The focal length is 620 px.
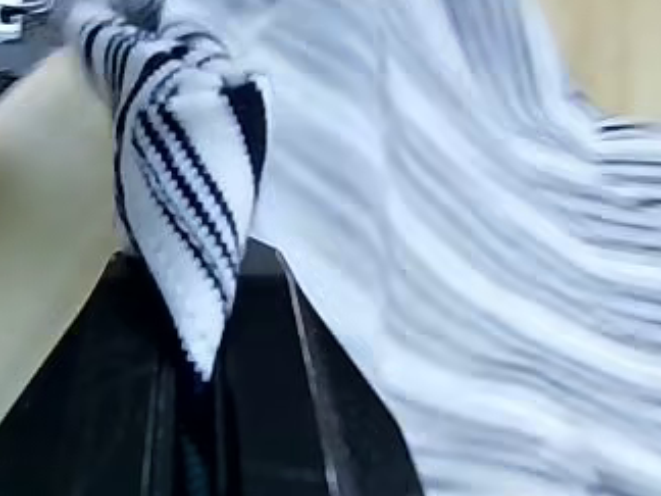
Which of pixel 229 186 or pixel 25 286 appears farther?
pixel 25 286

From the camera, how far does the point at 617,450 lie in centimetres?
18.1

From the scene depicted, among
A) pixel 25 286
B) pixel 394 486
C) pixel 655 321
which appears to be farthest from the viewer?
pixel 655 321

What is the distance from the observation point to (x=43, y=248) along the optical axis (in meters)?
0.165

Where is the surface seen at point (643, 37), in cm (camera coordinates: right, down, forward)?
(15.0, -10.4, 33.2)

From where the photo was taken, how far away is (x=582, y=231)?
22.1cm

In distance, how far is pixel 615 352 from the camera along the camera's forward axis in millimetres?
199

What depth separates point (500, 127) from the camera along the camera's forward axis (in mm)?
225

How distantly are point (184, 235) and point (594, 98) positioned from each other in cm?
26.5

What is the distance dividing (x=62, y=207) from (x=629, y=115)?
23.7 centimetres

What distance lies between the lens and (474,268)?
0.193 m

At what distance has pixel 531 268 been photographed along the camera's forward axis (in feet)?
0.670

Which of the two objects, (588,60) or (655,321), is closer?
(655,321)

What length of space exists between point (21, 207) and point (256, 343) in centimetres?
14.0

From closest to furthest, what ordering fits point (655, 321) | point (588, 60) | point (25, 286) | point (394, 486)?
point (394, 486)
point (25, 286)
point (655, 321)
point (588, 60)

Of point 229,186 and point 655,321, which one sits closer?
point 229,186

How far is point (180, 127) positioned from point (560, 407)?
0.149 meters

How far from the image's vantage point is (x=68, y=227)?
0.171m

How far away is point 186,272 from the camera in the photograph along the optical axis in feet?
0.205

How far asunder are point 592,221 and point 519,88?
0.168ft

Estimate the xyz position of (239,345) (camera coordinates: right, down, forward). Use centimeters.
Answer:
(-0.9, 1.0, 6.0)

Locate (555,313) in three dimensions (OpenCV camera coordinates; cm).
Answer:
(6.4, 1.8, 19.9)

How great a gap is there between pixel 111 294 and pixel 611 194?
0.208 metres
